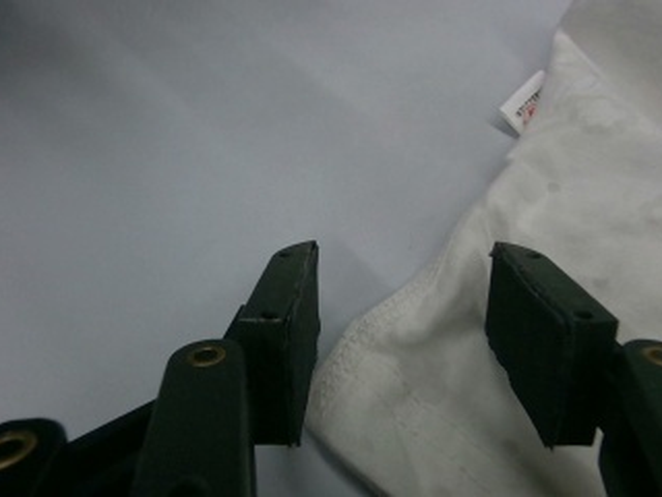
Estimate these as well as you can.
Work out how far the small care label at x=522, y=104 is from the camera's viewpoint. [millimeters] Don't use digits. One hundred thirty-six millimetres
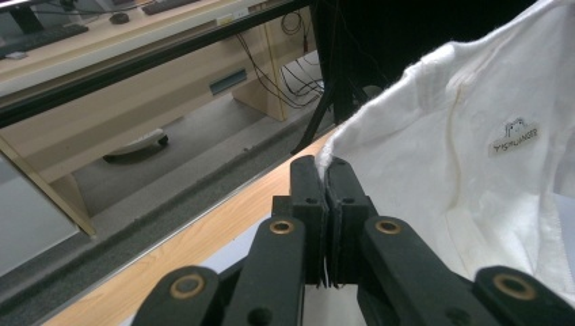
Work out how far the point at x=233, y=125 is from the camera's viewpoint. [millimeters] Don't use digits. One thousand eight hundred forty-seven millimetres
